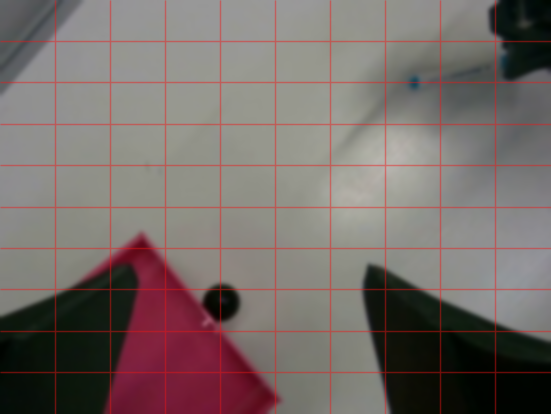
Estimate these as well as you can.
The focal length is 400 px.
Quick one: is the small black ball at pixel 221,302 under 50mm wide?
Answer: yep
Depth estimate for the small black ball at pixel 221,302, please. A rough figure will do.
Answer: 321mm
